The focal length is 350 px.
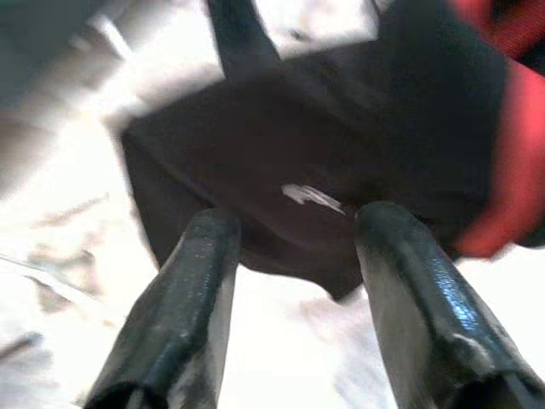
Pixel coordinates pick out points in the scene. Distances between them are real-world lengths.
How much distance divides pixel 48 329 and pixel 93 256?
210 millimetres

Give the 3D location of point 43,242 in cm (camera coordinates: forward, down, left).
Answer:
(101.6, 10.8, 68.8)

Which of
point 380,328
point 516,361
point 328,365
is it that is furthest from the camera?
point 328,365

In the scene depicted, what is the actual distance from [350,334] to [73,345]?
2.267ft

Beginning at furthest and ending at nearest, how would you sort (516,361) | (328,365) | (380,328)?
(328,365), (380,328), (516,361)

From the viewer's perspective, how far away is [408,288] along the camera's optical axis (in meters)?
0.063

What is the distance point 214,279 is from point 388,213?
49 mm

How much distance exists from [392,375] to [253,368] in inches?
31.40

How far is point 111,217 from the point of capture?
1.016m

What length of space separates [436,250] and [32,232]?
1.240 metres

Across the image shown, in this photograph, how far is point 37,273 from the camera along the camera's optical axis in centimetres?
67.3

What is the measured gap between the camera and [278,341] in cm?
81.0

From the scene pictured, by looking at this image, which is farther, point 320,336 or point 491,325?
point 320,336

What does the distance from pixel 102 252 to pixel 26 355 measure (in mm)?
304

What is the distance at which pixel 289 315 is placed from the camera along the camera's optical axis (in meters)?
0.831

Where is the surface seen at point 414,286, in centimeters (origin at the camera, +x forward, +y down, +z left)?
(6.2, 1.5, -2.5)

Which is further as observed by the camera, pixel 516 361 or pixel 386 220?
pixel 386 220

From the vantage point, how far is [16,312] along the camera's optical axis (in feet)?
3.055

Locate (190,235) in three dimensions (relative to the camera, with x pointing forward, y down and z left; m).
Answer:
(0.075, 0.007, 0.019)

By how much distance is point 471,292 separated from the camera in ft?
0.203

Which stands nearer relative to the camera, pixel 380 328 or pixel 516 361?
pixel 516 361

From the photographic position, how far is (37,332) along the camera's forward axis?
2.945 ft

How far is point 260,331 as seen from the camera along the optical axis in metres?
0.825
